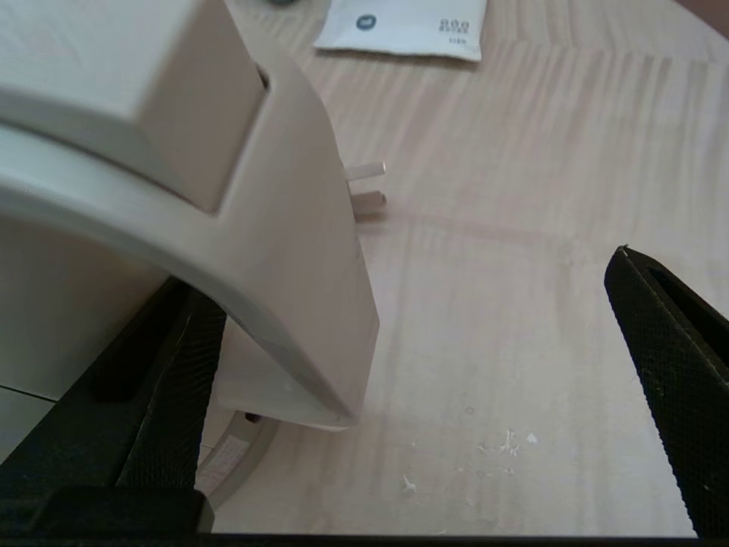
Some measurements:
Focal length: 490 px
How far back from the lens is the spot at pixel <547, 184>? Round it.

25 cm.

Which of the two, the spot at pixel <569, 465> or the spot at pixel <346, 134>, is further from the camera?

The spot at pixel <346, 134>.

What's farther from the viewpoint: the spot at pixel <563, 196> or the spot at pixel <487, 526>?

The spot at pixel <563, 196>.

